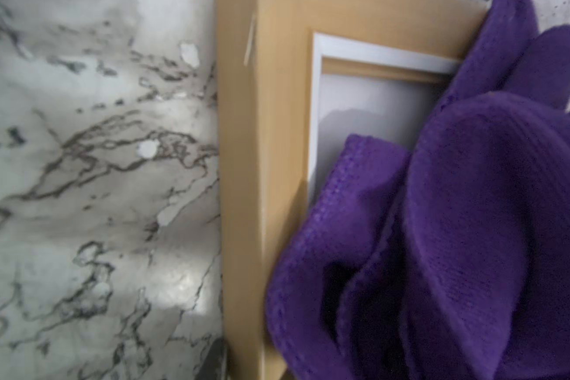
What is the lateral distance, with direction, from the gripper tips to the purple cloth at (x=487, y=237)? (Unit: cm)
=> right by 6.6 centimeters
